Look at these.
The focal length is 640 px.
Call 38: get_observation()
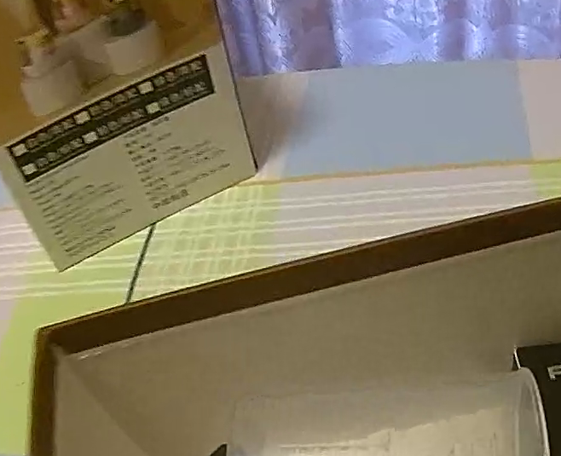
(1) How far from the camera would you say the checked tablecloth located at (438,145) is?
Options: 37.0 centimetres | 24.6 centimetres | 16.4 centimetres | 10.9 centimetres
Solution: 37.0 centimetres
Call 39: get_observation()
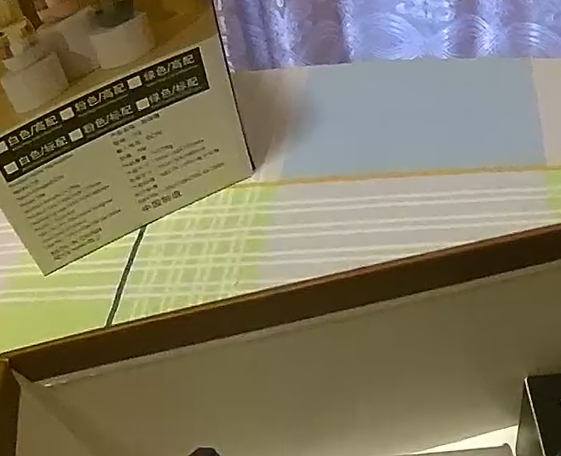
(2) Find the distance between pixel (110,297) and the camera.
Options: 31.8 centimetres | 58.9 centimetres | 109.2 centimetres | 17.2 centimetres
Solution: 31.8 centimetres
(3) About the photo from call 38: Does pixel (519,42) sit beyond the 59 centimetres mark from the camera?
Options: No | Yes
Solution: Yes
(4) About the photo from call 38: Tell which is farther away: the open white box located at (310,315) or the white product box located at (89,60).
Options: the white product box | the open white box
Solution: the white product box
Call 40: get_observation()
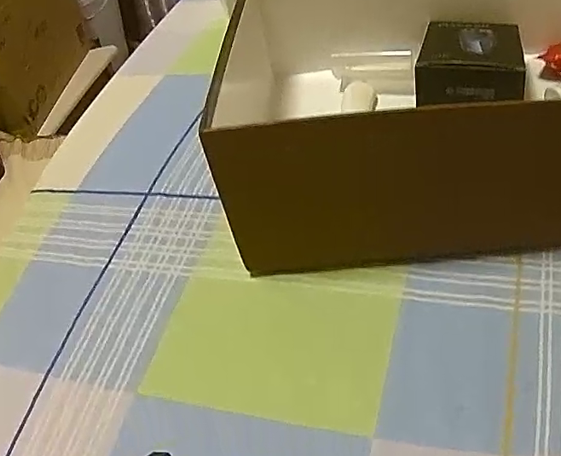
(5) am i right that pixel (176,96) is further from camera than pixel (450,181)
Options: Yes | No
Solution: Yes
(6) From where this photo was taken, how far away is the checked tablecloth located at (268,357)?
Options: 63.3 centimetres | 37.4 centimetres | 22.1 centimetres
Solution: 37.4 centimetres
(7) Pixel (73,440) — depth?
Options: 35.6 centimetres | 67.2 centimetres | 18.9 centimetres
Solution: 35.6 centimetres
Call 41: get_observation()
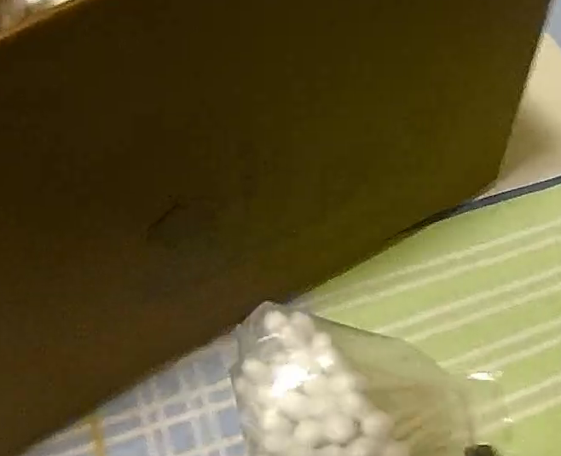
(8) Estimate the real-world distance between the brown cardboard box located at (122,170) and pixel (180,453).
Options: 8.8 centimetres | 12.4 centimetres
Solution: 8.8 centimetres
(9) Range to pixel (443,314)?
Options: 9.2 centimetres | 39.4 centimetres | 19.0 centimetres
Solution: 19.0 centimetres
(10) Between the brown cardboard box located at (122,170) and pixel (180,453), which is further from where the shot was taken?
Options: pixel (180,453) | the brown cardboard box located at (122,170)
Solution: pixel (180,453)
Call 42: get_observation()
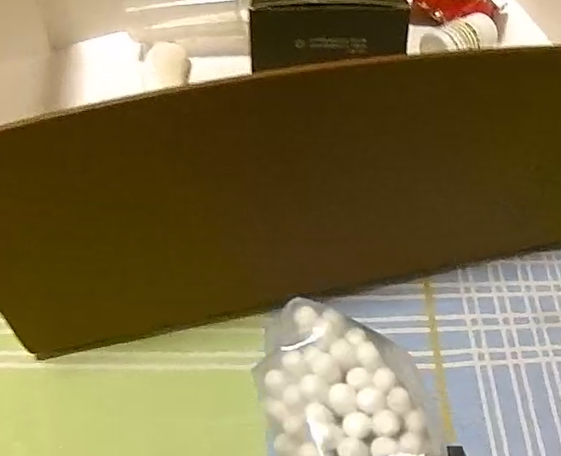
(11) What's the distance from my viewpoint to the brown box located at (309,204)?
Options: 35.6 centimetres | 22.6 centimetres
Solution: 22.6 centimetres
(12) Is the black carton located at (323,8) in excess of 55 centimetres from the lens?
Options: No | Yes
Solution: No
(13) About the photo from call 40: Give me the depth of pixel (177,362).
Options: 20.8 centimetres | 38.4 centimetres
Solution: 38.4 centimetres
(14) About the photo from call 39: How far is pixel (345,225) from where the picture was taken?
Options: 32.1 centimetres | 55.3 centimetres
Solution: 32.1 centimetres
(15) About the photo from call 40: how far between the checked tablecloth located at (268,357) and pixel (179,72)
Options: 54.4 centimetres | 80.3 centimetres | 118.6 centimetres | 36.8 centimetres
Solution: 36.8 centimetres
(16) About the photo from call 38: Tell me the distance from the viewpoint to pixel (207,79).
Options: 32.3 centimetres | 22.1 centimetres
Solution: 32.3 centimetres
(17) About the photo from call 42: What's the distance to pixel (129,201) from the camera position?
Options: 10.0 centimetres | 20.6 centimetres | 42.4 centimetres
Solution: 20.6 centimetres
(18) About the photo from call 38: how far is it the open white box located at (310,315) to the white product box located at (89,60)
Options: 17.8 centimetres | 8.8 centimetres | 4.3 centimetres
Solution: 17.8 centimetres
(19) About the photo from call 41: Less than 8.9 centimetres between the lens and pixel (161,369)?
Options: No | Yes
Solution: No
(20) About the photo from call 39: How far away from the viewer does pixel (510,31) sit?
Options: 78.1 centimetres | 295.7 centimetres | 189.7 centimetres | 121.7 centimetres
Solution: 121.7 centimetres
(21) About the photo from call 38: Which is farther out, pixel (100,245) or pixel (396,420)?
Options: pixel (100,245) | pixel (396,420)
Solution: pixel (100,245)
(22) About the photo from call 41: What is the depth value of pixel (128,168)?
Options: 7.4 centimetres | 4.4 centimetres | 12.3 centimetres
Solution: 12.3 centimetres
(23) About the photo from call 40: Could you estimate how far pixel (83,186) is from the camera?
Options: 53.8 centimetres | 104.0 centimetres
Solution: 53.8 centimetres
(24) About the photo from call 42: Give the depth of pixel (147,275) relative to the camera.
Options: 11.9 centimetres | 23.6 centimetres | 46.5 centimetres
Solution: 23.6 centimetres
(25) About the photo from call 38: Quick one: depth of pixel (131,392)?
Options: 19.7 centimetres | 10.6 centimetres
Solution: 19.7 centimetres
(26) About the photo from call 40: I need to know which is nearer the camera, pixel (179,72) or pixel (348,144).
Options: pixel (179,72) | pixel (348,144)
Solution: pixel (348,144)
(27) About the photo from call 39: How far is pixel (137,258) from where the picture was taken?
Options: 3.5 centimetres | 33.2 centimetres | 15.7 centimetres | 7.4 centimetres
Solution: 33.2 centimetres
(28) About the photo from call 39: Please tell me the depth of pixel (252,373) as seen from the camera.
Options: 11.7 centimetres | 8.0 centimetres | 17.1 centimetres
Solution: 17.1 centimetres
